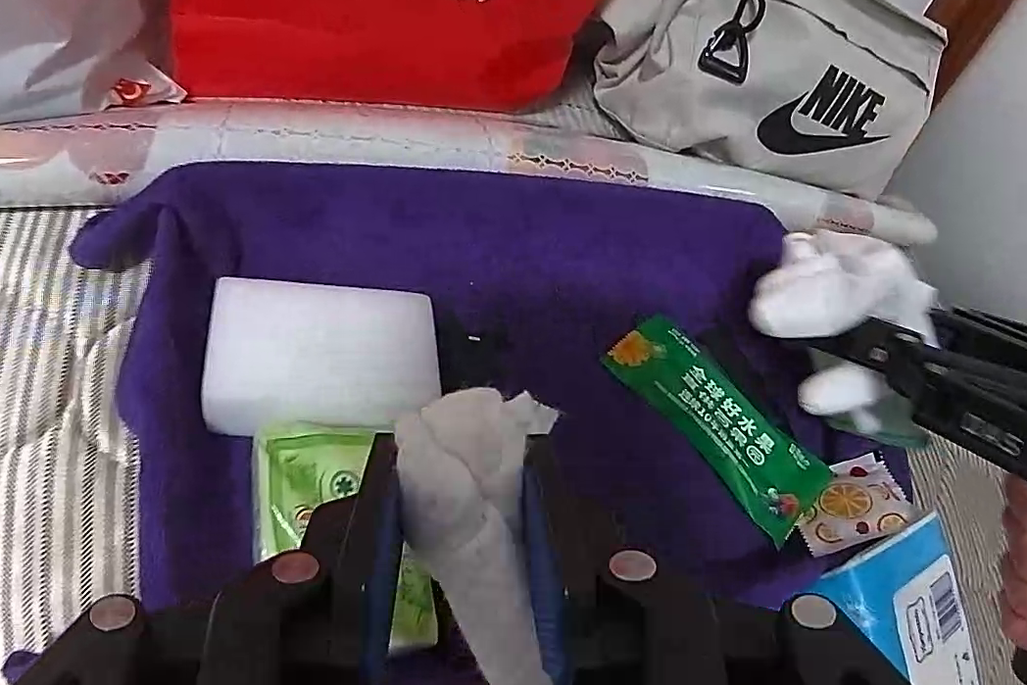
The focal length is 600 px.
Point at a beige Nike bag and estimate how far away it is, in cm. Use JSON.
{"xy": [743, 54], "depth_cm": 31.8}
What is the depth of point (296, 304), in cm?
20.5
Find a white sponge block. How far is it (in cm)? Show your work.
Pixel: (291, 351)
Edges: (206, 354), (438, 372)
Span in pixels = √((438 − 206)² + (372 − 354)²) = 233 px
True span ≈ 7.9 cm
Depth = focal length × true span ÷ span in pixels = 600 × 7.9 ÷ 233 = 20.3 cm
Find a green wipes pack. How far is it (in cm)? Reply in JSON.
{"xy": [661, 364], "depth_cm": 27.2}
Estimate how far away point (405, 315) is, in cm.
21.6
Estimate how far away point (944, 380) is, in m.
0.142
